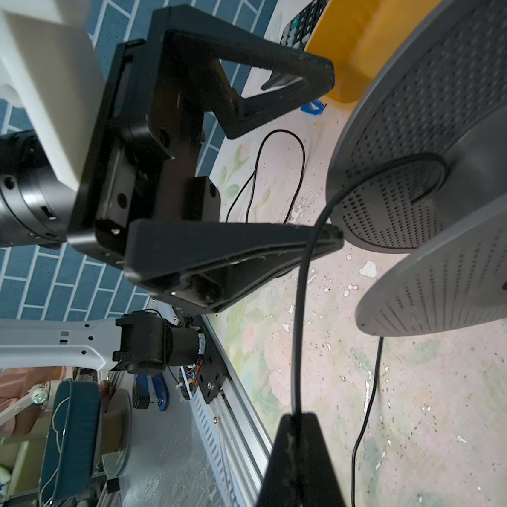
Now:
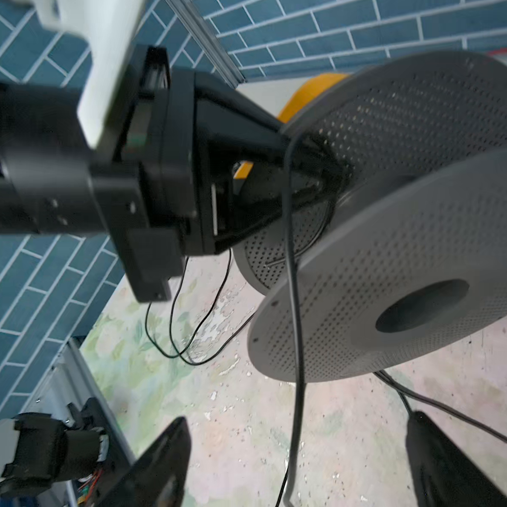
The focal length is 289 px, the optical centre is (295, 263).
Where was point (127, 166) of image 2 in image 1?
moved
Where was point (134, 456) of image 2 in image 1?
[227, 353]
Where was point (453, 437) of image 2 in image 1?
out of view
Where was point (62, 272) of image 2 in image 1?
hidden
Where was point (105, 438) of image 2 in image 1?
[202, 336]
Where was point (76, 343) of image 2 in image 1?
hidden
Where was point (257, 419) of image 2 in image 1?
[335, 337]
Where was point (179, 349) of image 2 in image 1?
hidden
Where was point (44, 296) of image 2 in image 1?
hidden
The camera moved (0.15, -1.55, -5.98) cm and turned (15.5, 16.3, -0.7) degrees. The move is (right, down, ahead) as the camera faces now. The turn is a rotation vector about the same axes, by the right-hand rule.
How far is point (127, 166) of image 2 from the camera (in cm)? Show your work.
Same point in image 1: it moved, so can't triangulate
Depth ≈ 8.5 cm
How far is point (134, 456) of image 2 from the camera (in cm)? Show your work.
Same point in image 1: (227, 353)
Lens distortion: small, but non-square pixels can throw off triangulation
Depth ≈ 44.1 cm
